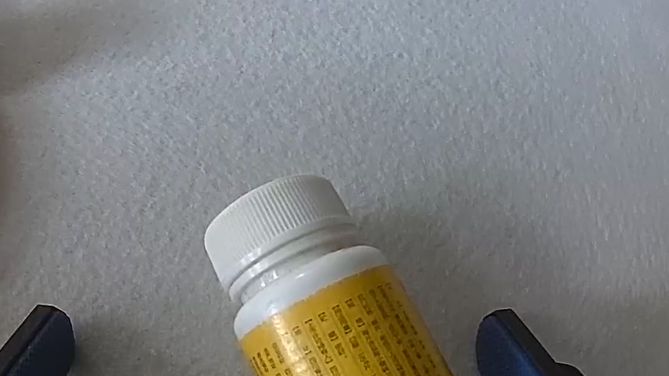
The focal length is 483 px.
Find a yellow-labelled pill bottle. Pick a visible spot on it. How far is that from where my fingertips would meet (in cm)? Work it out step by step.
Where the fingertips would meet: pixel (277, 306), depth ≈ 12.9 cm
Yellow-labelled pill bottle: pixel (338, 342), depth ≈ 7.6 cm
Forward = object depth − fingertip depth = 7.6 − 12.9 = -5.3 cm
Right of the fingertips ≈ 1.0 cm
Down from the fingertips ≈ -0.8 cm
Distance = √(forward² + right² + down²) = √((-5.3)² + 1.0² + (-0.8)²) = 5.5 cm
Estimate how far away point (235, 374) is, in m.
0.106
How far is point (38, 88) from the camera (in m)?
0.144
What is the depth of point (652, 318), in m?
0.107
